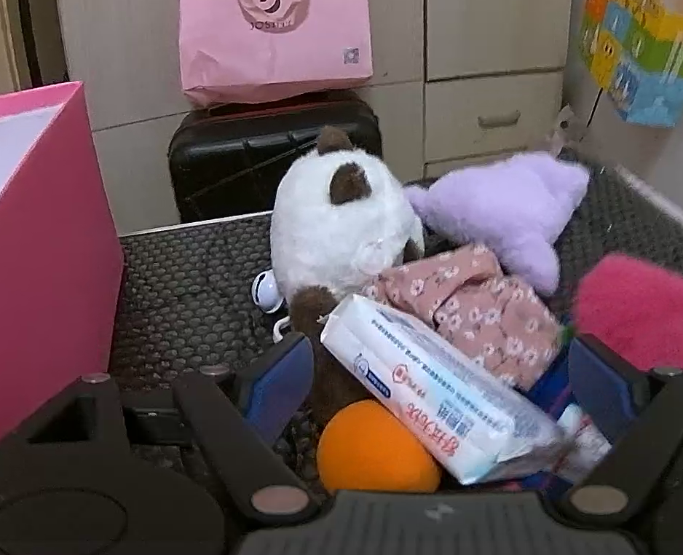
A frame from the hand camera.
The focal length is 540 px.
From the camera, how far is the orange ball at (375, 447)? Report lengths in millimetres. No need to be exact. Spell it out. one hundred fifty millimetres
Which lies at the greater depth: the lilac plush at (517, 210) or the pink floral cloth at (480, 309)? the lilac plush
in the picture how much farther away the black suitcase at (240, 159) is than the spot at pixel (265, 259)
Report lengths in millimetres. No need to be exact. Spell it out. five hundred seventeen millimetres
From where this photo was taken, how far away is the spot at pixel (432, 23)? Report lengths in millimetres. No need to be exact. Spell it out. nine hundred seventy-four millimetres
Report the point-to-point distance between the pink floral cloth at (480, 309) and the black suitcase at (240, 159). Report lengths in millimetres. No need to be exact. Spell it out. six hundred ninety millimetres
the depth at the spot at pixel (22, 72)? Report lengths in millimetres. No need to be exact. Spell it out. nine hundred seventy-three millimetres
